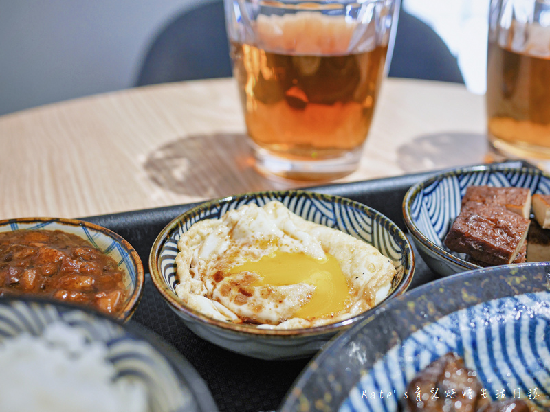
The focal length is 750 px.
Operator: How wide is the braised tofu piece at (488, 233), for grasping purposes, in millimetres?
Robot: 36 mm
Operator: Tell me the distance between the camera and the braised tofu piece at (488, 233). Answer in millimetres.
Robot: 348 mm
Operator: What depth would a depth sensor at the camera report for the fried egg, in millimetres?
Robot: 335 mm
Operator: How far off is the runny egg yolk from whoever took this picture, in millimetres?
Robot: 332 mm
Operator: What depth does the camera see the ceramic bowl rim at (271, 332) at, in millimetres?
Robot: 282 mm
Operator: From end to end, how long is the fried egg, in millimetres?
Robot: 96 mm
